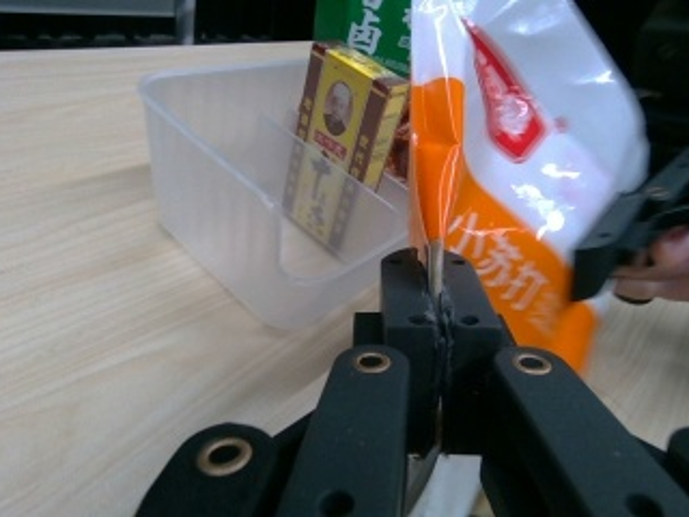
(1) Which sits closer to the camera, the bag at (511, 151) or the spot at pixel (395, 263), in this frame?
Solution: spot at pixel (395, 263)
(2) Tell me the distance from the viewpoint to the spot at pixel (7, 343). Answer in cm.
Solution: 22.8
(3) Pick the farther one: the spot at pixel (29, 352) or the spot at pixel (677, 311).
Solution: spot at pixel (677, 311)
